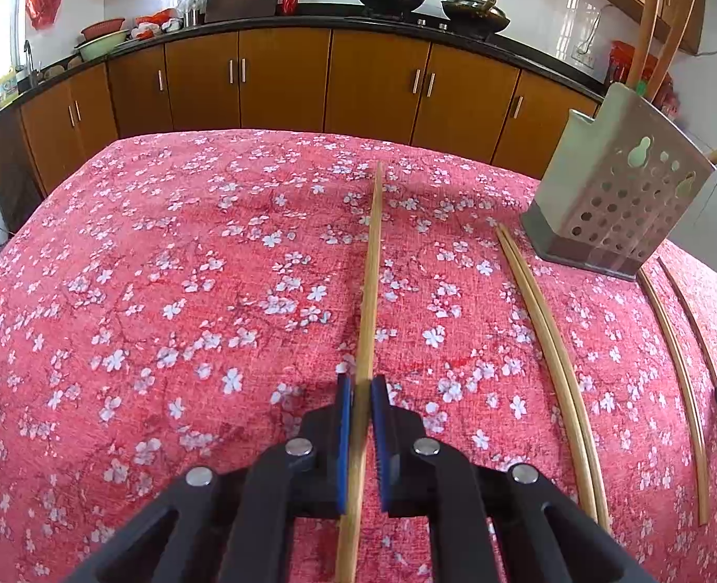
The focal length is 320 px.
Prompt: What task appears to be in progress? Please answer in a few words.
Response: Putting chopsticks into a holder

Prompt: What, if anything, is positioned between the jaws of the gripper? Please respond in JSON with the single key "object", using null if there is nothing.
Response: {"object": "chopstick"}

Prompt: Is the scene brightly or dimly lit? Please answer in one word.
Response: Brightly

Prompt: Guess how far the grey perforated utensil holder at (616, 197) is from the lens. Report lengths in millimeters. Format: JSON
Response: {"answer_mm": 155}

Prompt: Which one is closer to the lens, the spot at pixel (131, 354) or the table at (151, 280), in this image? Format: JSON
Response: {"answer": "spot at pixel (131, 354)"}

